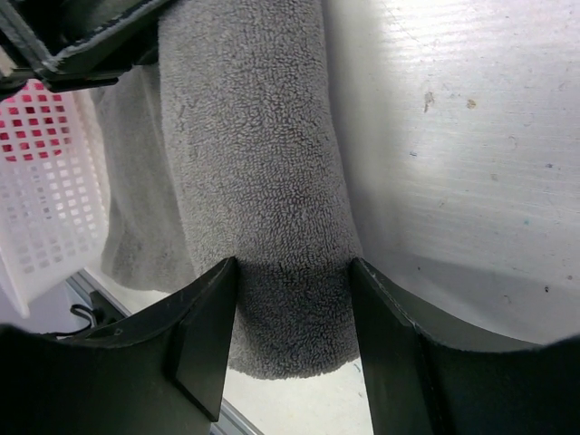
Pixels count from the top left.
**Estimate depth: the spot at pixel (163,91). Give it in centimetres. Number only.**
15.2

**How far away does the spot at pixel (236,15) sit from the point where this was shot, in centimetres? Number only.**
13.1

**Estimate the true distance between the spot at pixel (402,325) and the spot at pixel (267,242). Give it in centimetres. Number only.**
7.1

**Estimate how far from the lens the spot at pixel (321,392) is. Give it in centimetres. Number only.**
22.6

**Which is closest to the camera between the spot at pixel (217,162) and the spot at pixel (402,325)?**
spot at pixel (402,325)

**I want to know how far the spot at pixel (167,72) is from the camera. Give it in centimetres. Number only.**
14.8

